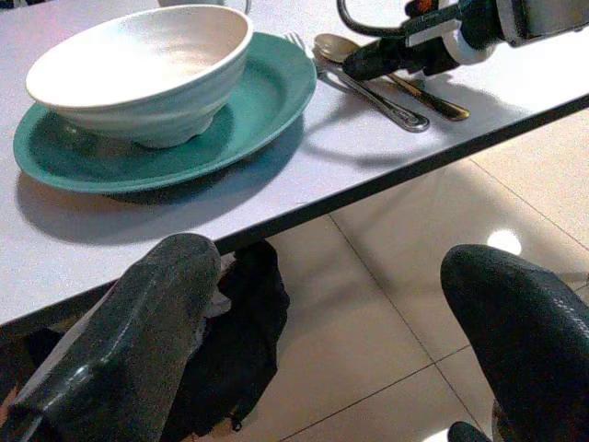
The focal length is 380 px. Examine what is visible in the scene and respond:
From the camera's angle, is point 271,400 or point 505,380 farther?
point 271,400

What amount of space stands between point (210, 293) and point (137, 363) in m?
0.036

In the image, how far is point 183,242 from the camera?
0.090 m

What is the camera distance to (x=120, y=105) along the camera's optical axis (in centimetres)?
19.4

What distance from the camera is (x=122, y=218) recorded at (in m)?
0.224

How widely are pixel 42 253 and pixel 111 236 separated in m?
0.040

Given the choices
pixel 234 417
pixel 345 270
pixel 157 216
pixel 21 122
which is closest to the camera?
pixel 157 216

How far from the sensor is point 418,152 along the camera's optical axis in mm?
238

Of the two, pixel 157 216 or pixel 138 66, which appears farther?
pixel 138 66

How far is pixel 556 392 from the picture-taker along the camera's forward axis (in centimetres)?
6.2

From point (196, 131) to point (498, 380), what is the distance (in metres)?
0.232

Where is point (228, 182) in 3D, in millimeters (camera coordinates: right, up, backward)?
(-45, 25, -237)

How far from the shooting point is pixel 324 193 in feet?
0.726

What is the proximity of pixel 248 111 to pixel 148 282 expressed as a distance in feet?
0.812

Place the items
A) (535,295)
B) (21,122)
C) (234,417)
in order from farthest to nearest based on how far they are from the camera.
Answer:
1. (234,417)
2. (21,122)
3. (535,295)

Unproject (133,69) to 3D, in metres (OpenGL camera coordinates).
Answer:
(-0.133, 0.122, -0.295)

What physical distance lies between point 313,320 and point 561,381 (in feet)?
2.873

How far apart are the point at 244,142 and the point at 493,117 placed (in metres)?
0.172

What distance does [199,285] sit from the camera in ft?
0.286

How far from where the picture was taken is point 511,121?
0.249 meters

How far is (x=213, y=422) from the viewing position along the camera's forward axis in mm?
758

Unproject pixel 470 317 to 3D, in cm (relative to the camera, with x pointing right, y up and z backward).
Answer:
(4.0, -2.2, -8.7)

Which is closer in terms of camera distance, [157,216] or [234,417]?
[157,216]
